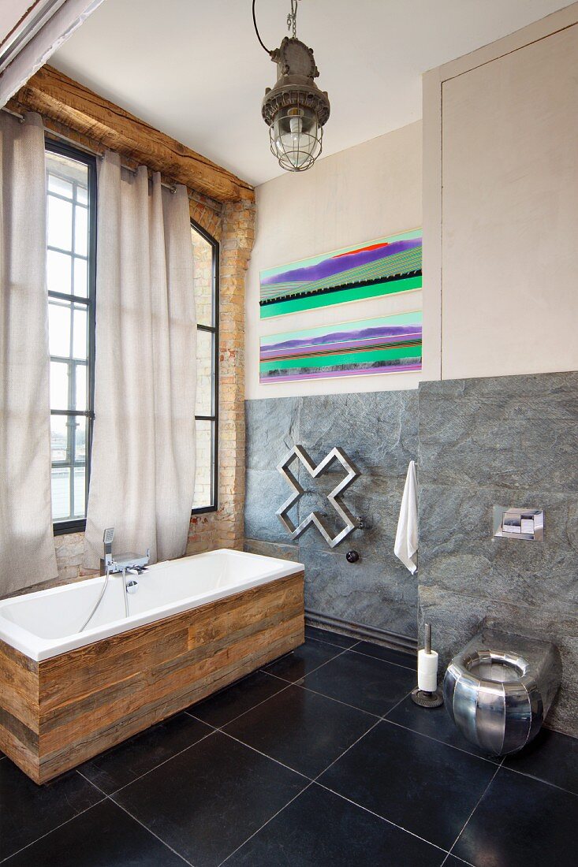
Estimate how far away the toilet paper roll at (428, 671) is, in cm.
263.1
